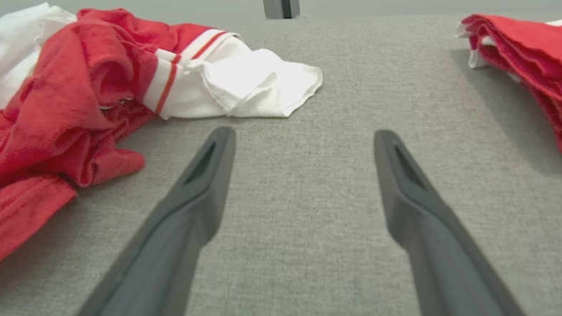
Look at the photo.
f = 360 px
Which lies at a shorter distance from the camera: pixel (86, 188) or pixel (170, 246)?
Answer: Going with pixel (170, 246).
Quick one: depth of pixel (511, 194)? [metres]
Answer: Pixel (511, 194) sits about 0.173 m away.
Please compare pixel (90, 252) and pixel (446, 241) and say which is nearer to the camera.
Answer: Pixel (446, 241) is closer to the camera.
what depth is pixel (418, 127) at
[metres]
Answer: Maybe 0.215 m.
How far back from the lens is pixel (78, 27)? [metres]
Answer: About 0.188 m.
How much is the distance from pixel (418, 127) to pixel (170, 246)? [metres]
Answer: Close to 0.181 m.
